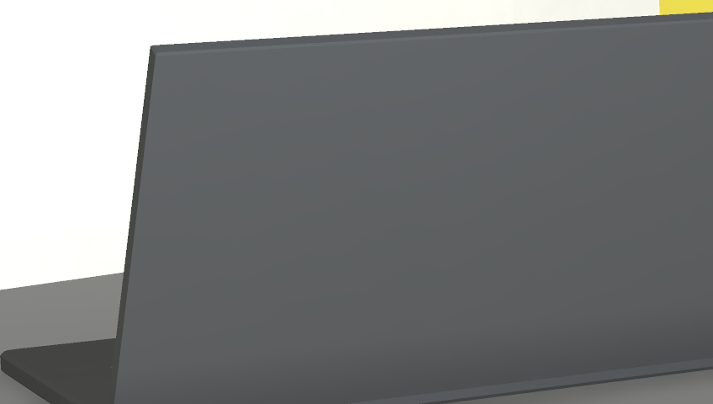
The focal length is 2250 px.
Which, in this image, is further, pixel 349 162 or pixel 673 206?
pixel 673 206

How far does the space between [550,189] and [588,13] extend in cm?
378.2

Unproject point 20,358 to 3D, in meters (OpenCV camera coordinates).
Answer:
(-0.187, 0.087, 1.252)

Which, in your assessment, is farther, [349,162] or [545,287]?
[545,287]

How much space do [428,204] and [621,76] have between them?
108 mm

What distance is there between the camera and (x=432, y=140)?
1032 millimetres

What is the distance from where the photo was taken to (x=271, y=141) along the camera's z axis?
99.9 cm

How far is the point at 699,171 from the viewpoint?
110.5cm

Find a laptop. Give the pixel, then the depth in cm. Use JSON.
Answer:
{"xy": [411, 218], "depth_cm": 105.5}

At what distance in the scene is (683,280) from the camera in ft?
3.762

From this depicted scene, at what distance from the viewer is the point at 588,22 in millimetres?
1030

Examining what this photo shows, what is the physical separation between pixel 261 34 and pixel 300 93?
3049 mm

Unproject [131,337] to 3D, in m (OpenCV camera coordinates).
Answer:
(-0.104, 0.063, 1.037)

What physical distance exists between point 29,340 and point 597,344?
1.307 ft

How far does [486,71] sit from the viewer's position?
1019 mm

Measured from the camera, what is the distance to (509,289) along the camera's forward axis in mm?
1106

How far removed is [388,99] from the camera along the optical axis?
3.308 feet

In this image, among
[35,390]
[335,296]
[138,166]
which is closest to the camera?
[138,166]
